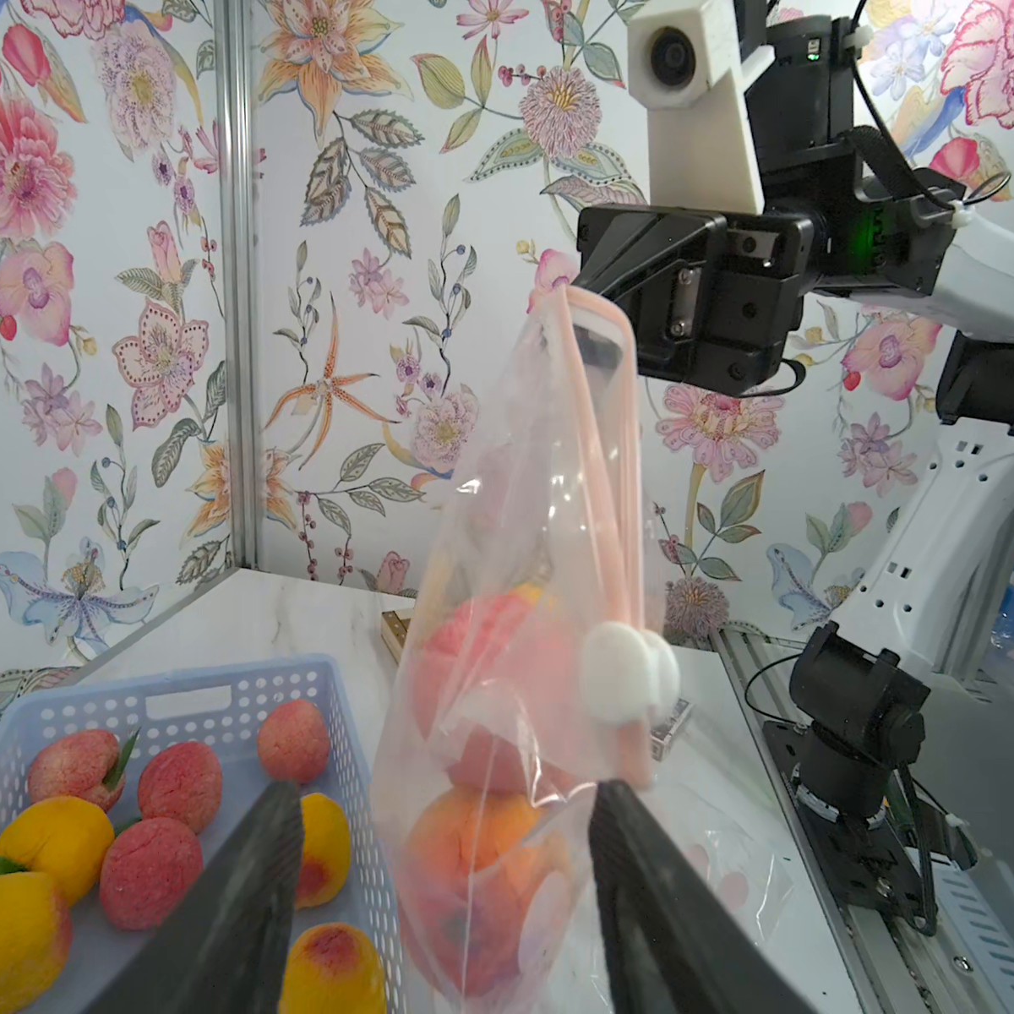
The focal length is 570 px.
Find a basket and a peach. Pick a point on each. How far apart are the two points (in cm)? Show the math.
Basket: pixel (209, 705), depth ≈ 48.6 cm
Peach: pixel (181, 783), depth ≈ 41.0 cm
Gap across the image ≈ 2.8 cm
Depth gap = 48.6 - 41.0 = 7.6 cm
Total distance = √(gap across the image² + depth gap²) = √(2.8² + 7.6²) = 8.1 cm
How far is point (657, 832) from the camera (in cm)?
8.0
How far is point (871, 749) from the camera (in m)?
0.442
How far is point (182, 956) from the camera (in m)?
0.061
